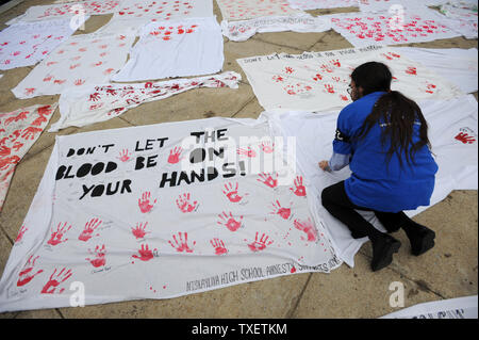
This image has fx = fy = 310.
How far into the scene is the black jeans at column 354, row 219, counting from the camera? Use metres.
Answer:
1.61
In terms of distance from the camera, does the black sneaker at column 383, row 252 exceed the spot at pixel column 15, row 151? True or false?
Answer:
false
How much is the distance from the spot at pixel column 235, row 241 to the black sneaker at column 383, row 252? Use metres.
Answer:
0.74
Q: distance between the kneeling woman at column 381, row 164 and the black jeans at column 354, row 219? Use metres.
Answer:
0.36
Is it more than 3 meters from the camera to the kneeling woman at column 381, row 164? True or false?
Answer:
false
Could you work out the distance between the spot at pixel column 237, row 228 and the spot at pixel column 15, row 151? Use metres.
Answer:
1.83
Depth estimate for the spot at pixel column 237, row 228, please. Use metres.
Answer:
1.74
